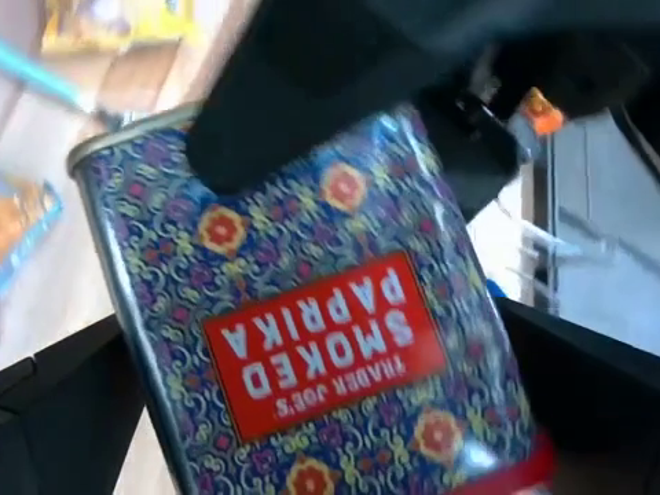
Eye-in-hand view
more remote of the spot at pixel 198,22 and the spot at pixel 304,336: spot at pixel 198,22
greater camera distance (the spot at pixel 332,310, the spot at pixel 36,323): spot at pixel 36,323
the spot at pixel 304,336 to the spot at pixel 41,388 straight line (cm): 4.0
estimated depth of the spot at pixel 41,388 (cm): 6.0
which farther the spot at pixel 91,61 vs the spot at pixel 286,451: spot at pixel 91,61
